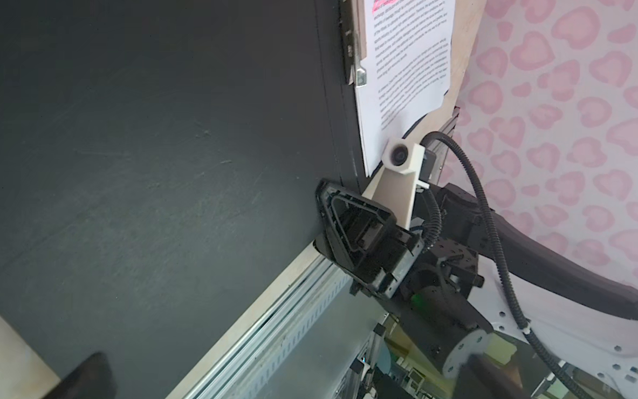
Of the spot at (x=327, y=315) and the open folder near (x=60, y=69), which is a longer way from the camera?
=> the spot at (x=327, y=315)
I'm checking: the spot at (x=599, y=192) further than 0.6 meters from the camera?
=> yes
